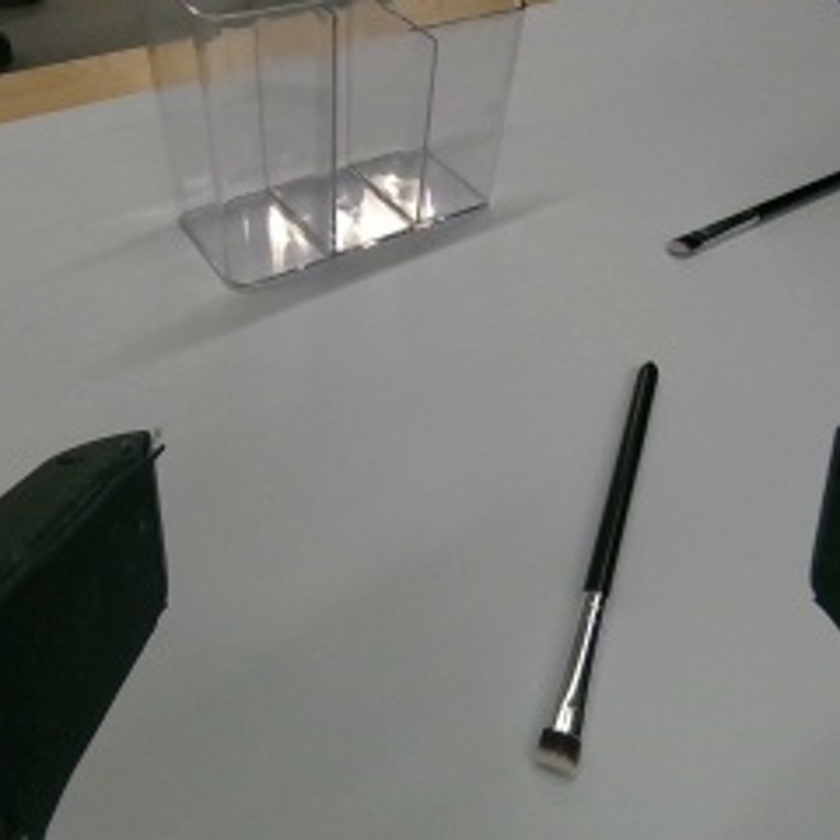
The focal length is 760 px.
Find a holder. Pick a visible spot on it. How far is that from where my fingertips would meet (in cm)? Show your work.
Where the fingertips would meet: pixel (475, 470), depth ≈ 11.4 cm
Holder: pixel (334, 113), depth ≈ 25.4 cm
Ahead = object depth − fingertip depth = 25.4 − 11.4 = 14.0 cm
Right of the fingertips ≈ -3.5 cm
Down from the fingertips ≈ -11.0 cm
Total distance = √(ahead² + right² + down²) = √(14.0² + (-3.5)² + (-11.0)²) = 18.1 cm
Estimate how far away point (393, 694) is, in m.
0.19
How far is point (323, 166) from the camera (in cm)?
27.2
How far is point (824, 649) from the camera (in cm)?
21.0
